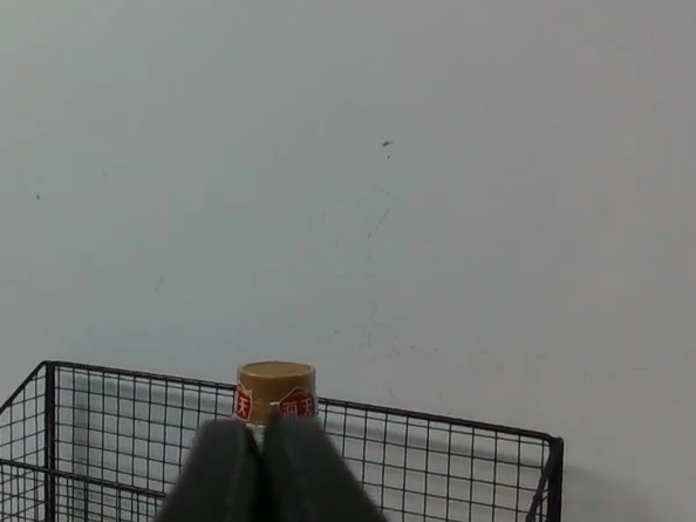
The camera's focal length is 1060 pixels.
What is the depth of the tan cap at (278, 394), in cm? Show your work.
Actual span ≈ 3.3 cm
Edge pixels: (236, 394), (315, 394)
Span in pixels = 315 − 236 = 79 px
Distance from the camera = focal length × actual span ÷ span in pixels = 1060 × 3.3 ÷ 79 = 44.3 cm
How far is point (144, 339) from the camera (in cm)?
72.4
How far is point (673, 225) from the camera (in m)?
0.56
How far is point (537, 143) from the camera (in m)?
0.59
